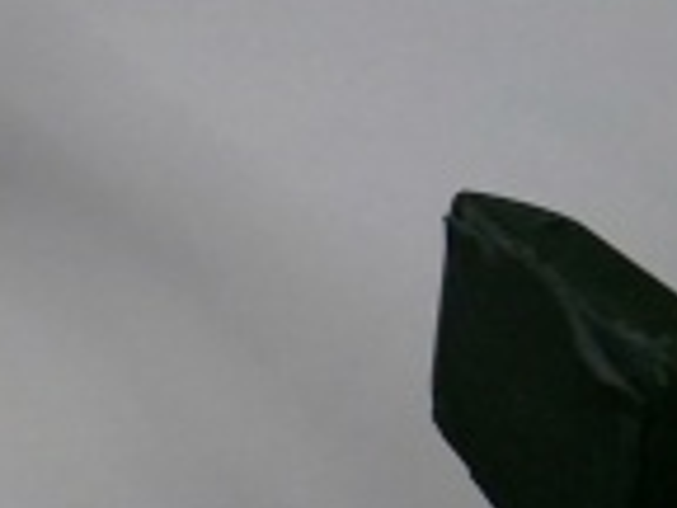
depth of the spot at x=627, y=2
Report lengths in millimeters.

373

Tell me the distance between the spot at x=425, y=378 and the spot at x=524, y=463. Report lengths in millimeters.

191

Which is the more faraway one, the spot at x=256, y=63 or the spot at x=425, y=378?

spot at x=256, y=63

